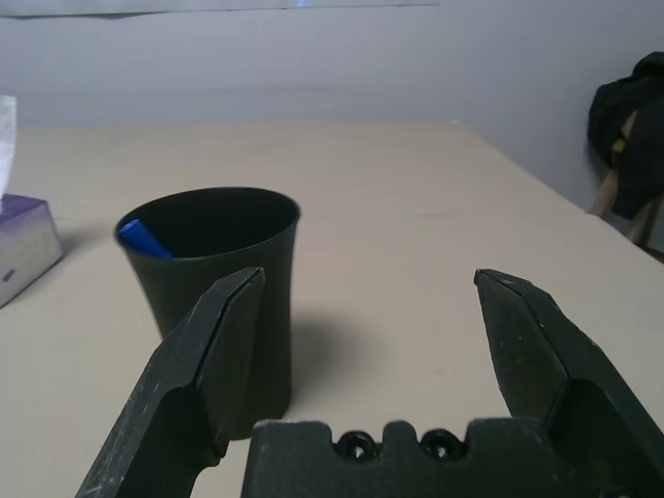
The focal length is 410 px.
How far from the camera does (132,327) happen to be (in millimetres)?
301

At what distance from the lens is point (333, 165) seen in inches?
26.74

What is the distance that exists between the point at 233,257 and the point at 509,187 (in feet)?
1.716

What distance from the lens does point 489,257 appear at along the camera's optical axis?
39.2cm

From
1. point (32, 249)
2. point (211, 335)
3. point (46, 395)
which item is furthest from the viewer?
point (32, 249)

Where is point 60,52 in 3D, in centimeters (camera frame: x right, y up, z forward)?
(-87.7, 64.3, 134.2)

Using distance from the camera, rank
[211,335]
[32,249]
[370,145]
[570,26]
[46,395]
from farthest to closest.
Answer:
1. [570,26]
2. [370,145]
3. [32,249]
4. [46,395]
5. [211,335]

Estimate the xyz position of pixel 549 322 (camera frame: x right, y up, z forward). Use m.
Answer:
(0.049, -0.017, 0.090)

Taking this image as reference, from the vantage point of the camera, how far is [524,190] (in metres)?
0.566

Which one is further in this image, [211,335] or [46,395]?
[46,395]

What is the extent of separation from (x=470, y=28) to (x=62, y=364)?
143.3cm

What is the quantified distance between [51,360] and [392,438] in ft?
0.948

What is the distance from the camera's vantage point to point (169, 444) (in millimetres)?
75

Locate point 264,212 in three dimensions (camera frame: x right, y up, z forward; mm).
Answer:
(-33, 19, 217)

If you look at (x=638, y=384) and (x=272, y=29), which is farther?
(x=272, y=29)

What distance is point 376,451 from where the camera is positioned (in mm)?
60

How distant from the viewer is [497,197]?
0.540 meters

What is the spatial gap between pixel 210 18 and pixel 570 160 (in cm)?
134.5

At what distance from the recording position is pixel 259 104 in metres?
1.403

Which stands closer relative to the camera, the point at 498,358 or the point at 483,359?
the point at 498,358

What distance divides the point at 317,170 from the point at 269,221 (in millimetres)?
451

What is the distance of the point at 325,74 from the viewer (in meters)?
1.360

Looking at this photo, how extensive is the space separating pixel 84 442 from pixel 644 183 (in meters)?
1.460
